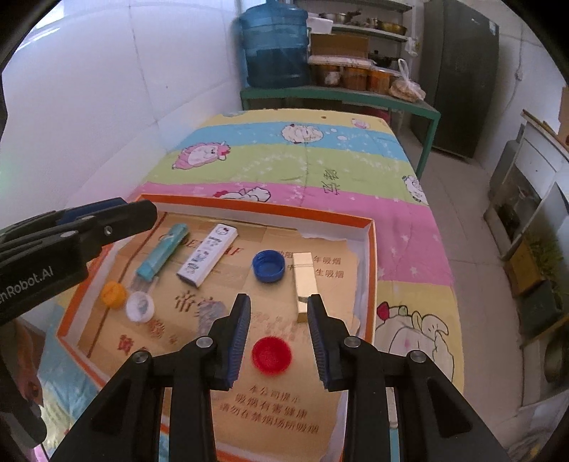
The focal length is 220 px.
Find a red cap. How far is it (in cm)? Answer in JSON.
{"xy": [271, 355], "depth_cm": 15.2}
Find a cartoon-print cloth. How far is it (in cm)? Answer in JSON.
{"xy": [333, 161], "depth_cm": 33.6}
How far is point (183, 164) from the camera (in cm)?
36.9
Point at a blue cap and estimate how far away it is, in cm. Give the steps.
Pixel: (269, 265)
Edges: (253, 268), (285, 264)
Size in the image = sqrt((285 - 253)**2 + (268 - 264)**2) = 32 px
True size ~ 3.0 cm
Depth = focal length * true size / size in the image = 220 * 3.0 / 32 = 20.6 cm
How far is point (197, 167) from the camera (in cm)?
35.4
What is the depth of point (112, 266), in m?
0.216
